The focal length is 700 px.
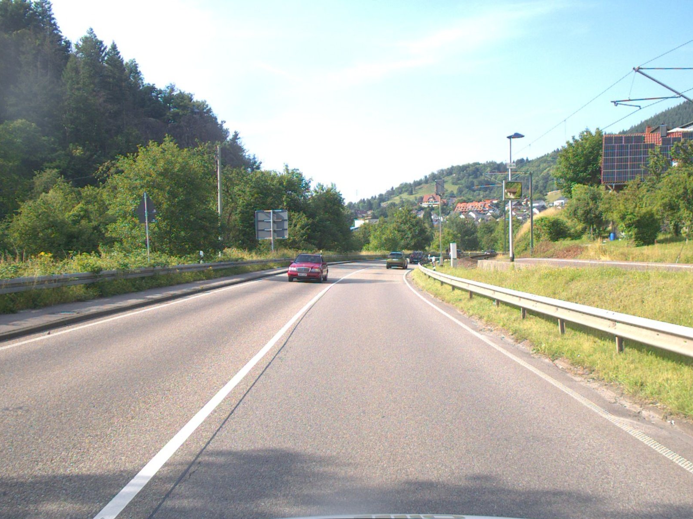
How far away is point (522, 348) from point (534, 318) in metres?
2.93

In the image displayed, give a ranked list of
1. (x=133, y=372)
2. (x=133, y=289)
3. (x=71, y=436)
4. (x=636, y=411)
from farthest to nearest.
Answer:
(x=133, y=289)
(x=133, y=372)
(x=636, y=411)
(x=71, y=436)

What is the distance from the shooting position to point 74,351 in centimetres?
1033

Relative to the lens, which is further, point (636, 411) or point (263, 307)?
point (263, 307)

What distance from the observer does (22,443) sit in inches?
219

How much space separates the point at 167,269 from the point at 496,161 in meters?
13.3

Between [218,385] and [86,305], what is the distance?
10.0 m

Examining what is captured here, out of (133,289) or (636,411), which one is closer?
(636,411)

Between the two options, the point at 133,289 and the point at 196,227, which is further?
the point at 196,227

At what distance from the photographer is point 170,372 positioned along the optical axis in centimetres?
876

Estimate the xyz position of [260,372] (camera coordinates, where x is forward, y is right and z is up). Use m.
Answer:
(8.84, -1.08, -1.36)

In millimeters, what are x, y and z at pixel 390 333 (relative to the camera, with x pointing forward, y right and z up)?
(13344, 843, -1344)

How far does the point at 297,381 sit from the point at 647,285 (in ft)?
25.0

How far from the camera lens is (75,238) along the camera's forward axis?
157 ft

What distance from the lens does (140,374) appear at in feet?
28.2

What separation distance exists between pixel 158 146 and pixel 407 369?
32.7 metres

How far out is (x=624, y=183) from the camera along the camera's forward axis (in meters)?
63.6

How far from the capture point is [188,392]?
759 centimetres

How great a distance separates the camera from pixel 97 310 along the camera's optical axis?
1591 centimetres

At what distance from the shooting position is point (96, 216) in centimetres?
4953

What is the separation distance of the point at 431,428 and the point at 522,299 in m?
8.93

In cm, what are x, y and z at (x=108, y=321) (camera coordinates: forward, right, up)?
(1449, -487, -121)

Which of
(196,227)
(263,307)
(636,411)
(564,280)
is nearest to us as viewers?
(636,411)
